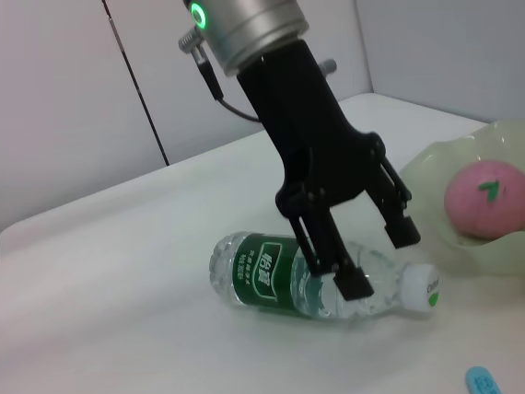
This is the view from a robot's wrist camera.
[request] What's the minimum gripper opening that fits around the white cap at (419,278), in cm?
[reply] 2.5 centimeters
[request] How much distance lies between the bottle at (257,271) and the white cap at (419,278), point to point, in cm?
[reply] 11.9 centimeters
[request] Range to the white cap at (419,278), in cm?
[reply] 36.8 centimeters
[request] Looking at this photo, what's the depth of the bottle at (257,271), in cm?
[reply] 41.4 centimeters
